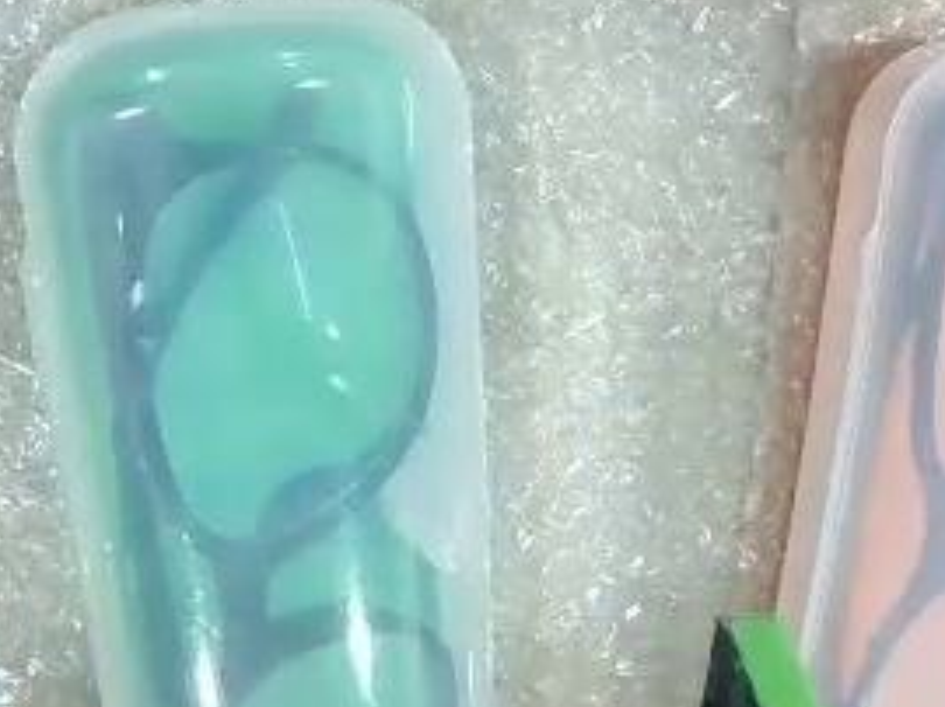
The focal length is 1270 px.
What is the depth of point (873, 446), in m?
0.19
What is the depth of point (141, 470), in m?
0.18
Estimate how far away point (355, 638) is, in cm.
19.3
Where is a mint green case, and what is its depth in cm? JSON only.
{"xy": [239, 166], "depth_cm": 16.8}
